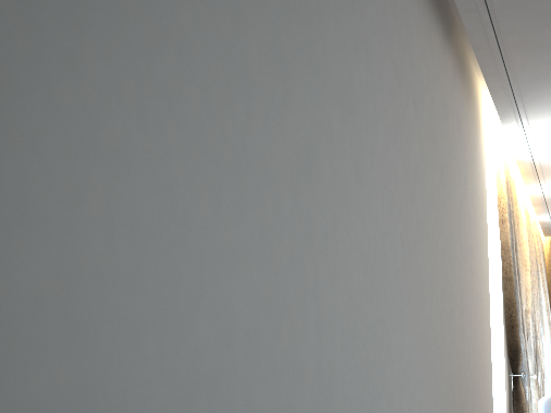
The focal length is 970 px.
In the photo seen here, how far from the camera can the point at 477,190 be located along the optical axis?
9568mm

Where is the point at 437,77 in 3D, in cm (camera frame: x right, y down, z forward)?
(124, -99, 740)

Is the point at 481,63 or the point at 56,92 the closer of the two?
the point at 56,92

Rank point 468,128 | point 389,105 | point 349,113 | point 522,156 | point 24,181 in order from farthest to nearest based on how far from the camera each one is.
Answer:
point 522,156
point 468,128
point 389,105
point 349,113
point 24,181

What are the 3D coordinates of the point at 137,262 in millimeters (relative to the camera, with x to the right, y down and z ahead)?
(-344, 141, 2464)

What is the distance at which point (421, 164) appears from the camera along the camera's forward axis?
654 cm

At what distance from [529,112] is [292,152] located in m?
6.49

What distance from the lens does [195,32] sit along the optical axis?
292cm

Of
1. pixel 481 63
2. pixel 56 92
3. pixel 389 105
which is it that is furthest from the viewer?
pixel 481 63

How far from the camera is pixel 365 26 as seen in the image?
5108mm

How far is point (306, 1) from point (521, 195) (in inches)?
402

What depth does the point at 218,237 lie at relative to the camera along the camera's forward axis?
9.78 feet

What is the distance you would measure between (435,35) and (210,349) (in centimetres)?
507

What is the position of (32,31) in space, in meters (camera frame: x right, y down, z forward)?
(-0.50, -0.36, 2.09)

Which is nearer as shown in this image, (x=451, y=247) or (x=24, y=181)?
(x=24, y=181)

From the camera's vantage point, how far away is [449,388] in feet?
23.5

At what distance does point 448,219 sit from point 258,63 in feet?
14.4

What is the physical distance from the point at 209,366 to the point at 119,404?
557 millimetres

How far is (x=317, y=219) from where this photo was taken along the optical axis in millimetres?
4027

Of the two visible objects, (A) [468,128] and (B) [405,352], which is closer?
(B) [405,352]

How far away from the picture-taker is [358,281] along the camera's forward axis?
4644mm

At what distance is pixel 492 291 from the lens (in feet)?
37.8

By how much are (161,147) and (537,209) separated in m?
13.0
